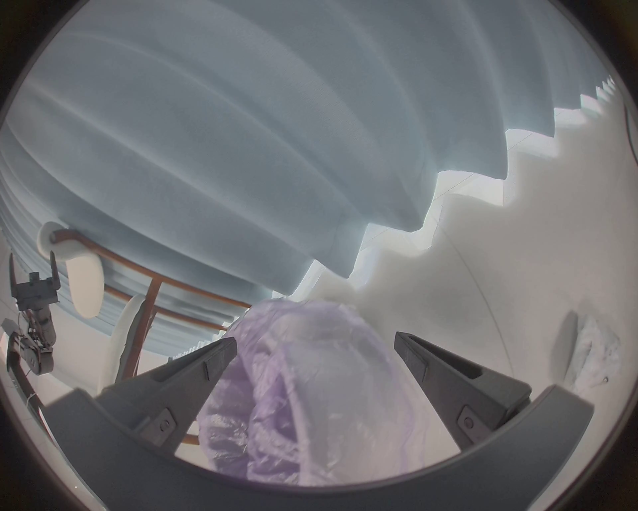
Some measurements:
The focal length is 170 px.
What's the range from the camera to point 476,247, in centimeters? 23.1 cm
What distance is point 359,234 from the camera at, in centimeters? 36.7 cm
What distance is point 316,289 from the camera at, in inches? 18.3 in
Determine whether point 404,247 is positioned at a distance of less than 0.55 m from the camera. yes
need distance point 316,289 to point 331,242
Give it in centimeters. 18.6 cm
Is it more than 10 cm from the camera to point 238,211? yes
